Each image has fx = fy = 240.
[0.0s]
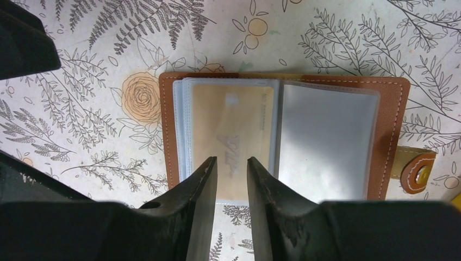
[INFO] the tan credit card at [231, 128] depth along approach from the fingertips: 3 cm
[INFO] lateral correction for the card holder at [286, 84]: 4 cm right
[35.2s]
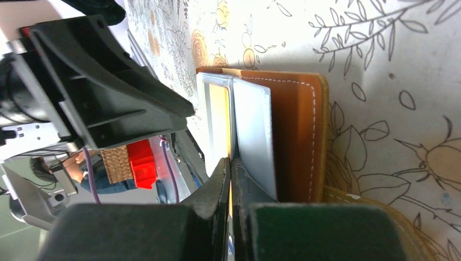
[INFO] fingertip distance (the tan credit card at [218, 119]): 3 cm
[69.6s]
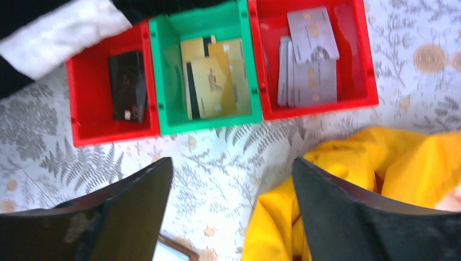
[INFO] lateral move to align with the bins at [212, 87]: 3 cm left
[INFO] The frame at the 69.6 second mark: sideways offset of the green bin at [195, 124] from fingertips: 4 cm left
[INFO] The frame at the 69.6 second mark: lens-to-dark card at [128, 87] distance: 36 cm
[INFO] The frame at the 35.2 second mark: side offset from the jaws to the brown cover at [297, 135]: 3 cm right
